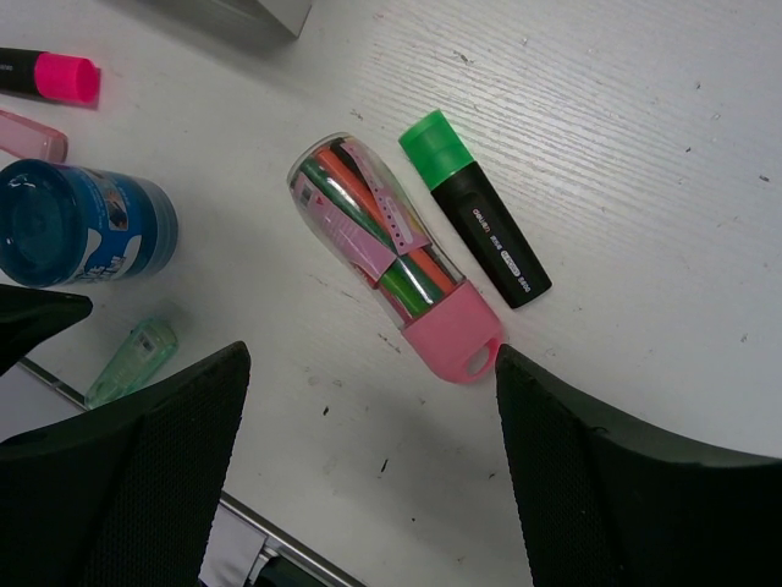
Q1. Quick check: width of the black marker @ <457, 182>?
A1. 2.5 centimetres

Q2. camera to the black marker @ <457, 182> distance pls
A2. 23.4 centimetres

